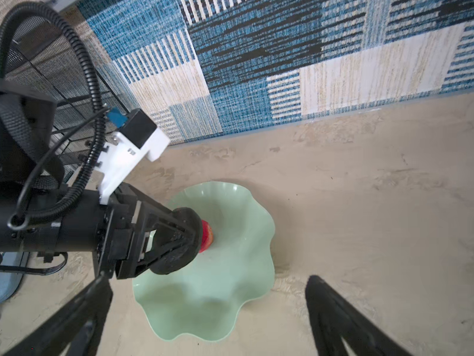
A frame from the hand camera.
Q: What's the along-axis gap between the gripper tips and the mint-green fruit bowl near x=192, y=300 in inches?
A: 5.3 in
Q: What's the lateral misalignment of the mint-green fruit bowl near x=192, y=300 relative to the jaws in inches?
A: left 0.9 in
